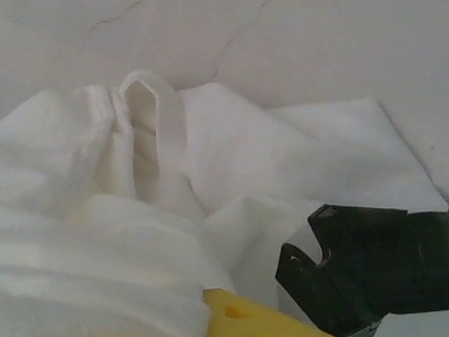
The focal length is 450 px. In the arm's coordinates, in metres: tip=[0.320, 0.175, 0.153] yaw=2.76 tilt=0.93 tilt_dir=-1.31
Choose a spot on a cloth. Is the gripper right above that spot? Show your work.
Cloth: at (25, 279)
Spot straight below the gripper: (204, 311)
Gap right in the image: about -0.012 m
Gap up in the image: about 0.007 m
Image right, in the arm's axes = (cos(yaw), sin(yaw)) = (cos(2.76), sin(2.76)) = (-0.928, 0.372)
Image up, in the arm's axes = (-sin(yaw), cos(yaw)) = (-0.372, -0.928)
Move = gap right * image right + gap up * image up = -0.012 * (-0.928, 0.372) + 0.007 * (-0.372, -0.928) = (0.009, -0.011) m
Target = tip + move = (0.320, 0.175) + (0.009, -0.011) = (0.329, 0.164) m
Distance to move = sqrt(0.009^2 + (-0.011)^2) = 0.014 m
Lined up (within 0.02 m)? 0.014 < 0.02, so yes
